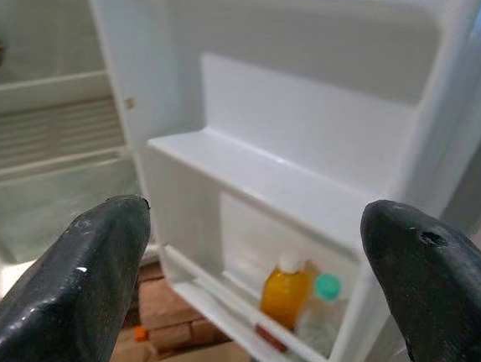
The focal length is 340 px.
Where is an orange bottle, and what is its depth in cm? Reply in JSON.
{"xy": [286, 296], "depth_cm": 46.5}
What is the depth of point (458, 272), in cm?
6.5
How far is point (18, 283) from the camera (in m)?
0.063
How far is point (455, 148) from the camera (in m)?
0.255
